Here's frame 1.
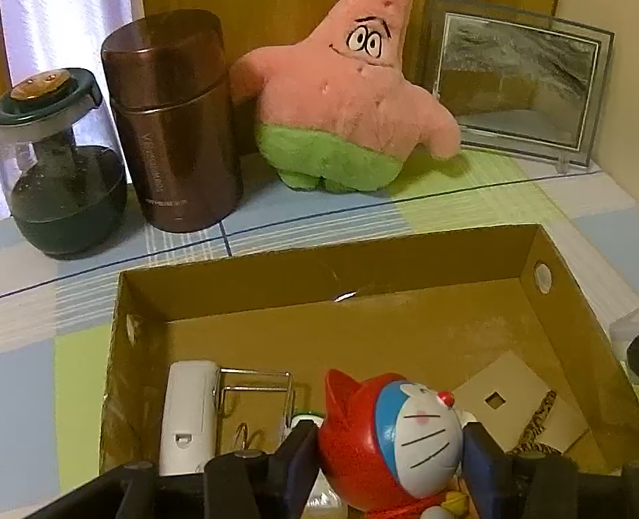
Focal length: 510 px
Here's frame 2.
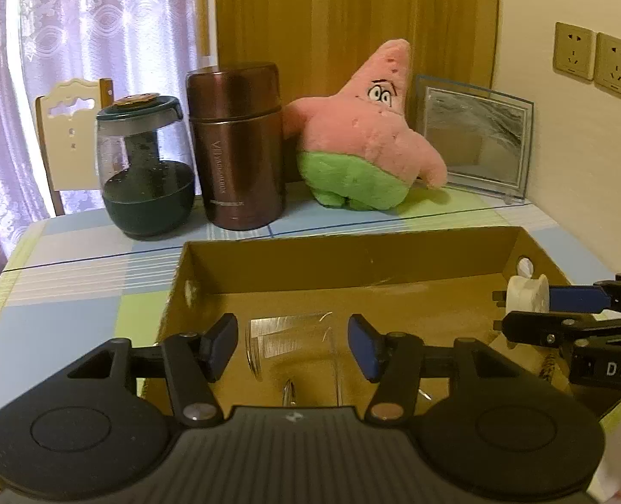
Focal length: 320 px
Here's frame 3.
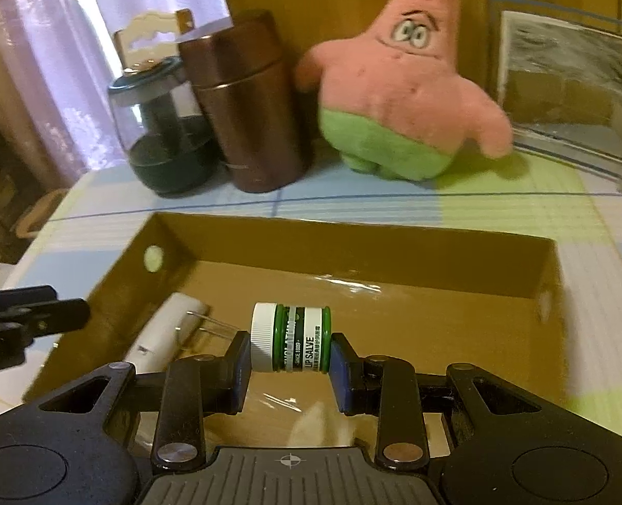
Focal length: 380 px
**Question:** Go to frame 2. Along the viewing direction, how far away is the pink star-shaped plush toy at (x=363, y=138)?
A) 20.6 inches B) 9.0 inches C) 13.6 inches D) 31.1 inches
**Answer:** C) 13.6 inches

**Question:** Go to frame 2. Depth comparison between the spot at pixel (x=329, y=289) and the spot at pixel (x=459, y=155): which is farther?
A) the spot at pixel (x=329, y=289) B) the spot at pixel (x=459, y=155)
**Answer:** B) the spot at pixel (x=459, y=155)

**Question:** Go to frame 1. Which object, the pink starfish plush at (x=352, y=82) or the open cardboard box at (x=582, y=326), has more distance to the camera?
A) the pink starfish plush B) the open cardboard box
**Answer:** A) the pink starfish plush

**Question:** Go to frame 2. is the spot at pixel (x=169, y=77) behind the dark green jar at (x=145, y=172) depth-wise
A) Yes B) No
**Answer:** A) Yes

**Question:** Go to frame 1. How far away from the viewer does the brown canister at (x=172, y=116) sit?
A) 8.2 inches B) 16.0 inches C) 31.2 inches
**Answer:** B) 16.0 inches

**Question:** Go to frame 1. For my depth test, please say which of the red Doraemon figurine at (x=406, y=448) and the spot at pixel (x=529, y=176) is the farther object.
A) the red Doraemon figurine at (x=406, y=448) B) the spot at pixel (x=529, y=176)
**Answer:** B) the spot at pixel (x=529, y=176)

